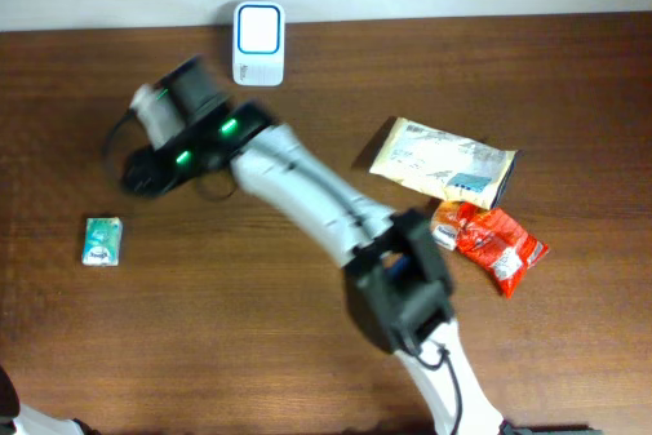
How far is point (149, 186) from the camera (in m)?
0.77
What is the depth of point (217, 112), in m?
0.68
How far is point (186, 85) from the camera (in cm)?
66.5
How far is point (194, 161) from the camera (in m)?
0.74
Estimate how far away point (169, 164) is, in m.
0.77
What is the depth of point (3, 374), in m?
0.51
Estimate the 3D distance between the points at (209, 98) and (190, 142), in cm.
8.2
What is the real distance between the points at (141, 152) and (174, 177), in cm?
5.3
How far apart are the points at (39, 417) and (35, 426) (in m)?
0.03
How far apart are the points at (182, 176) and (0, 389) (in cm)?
36.7
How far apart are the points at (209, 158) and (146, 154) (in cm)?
13.0
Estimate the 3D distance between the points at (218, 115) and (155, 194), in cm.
15.6
